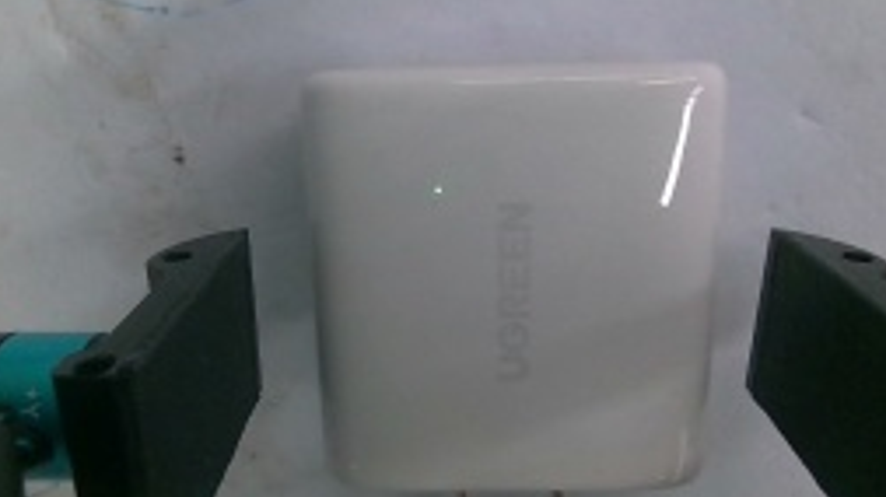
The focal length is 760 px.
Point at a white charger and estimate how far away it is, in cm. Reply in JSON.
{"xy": [513, 183], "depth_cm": 8.0}
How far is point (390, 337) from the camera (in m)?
0.084
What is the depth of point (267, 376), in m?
0.116
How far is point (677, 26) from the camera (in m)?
0.101
